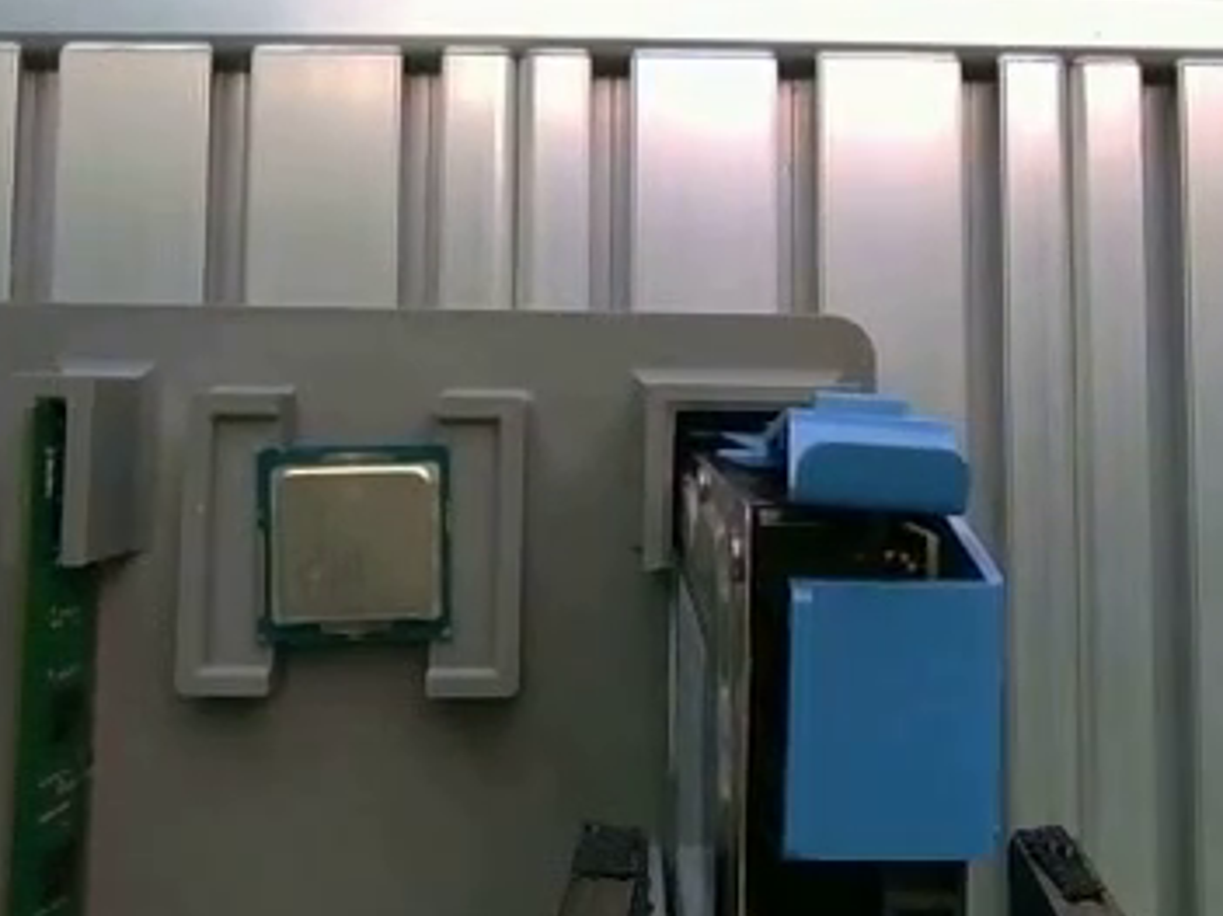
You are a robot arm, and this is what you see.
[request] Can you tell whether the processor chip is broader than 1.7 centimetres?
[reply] Yes.
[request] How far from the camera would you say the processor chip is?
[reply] 26 centimetres.
